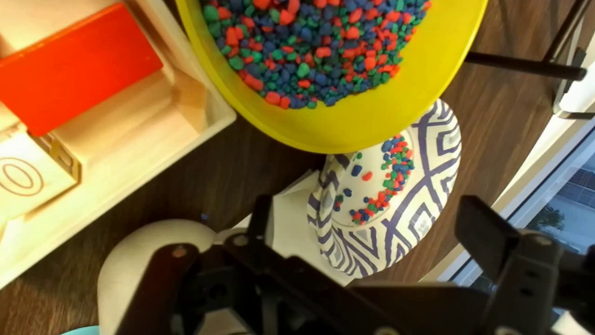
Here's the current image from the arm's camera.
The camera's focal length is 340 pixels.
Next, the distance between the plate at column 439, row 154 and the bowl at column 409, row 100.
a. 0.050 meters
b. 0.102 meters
b
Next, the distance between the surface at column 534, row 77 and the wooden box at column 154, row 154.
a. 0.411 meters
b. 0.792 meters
a
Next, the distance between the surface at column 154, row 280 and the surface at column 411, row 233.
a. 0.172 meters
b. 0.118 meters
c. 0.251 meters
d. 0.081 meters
c
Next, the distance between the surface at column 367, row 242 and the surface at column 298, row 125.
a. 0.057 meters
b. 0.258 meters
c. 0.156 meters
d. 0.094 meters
c
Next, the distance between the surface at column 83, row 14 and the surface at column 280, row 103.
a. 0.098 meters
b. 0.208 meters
a
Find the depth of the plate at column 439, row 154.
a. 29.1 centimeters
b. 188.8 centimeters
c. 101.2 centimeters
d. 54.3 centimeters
a
